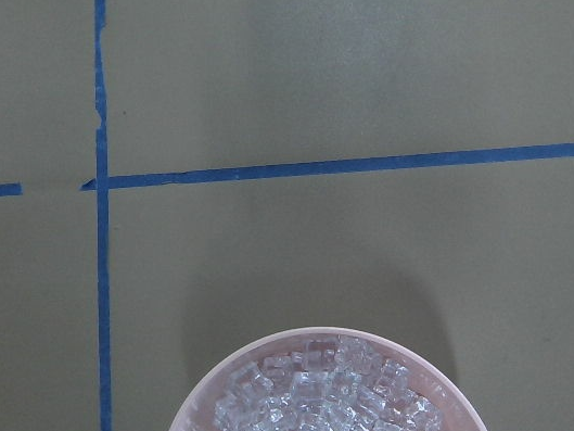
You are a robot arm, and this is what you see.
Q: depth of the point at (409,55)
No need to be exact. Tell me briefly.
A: Around 39 cm.
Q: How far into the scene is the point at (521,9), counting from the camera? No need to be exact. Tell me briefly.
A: Around 38 cm.
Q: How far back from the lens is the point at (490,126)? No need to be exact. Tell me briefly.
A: 38 cm from the camera.
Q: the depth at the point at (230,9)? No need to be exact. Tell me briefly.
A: 42 cm or so.
